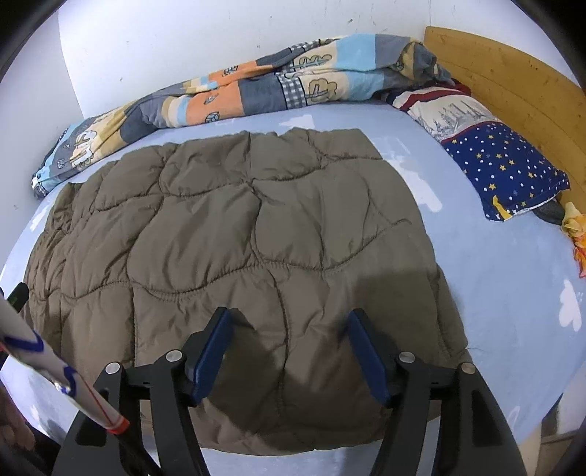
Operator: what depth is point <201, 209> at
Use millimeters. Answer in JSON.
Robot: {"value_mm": 158}
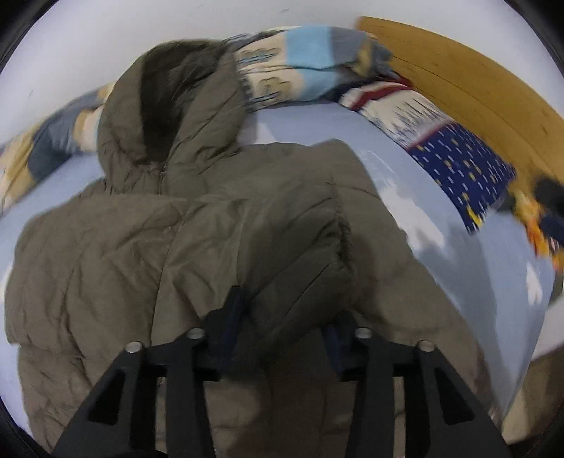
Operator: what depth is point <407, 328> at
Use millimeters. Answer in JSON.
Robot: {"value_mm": 151}
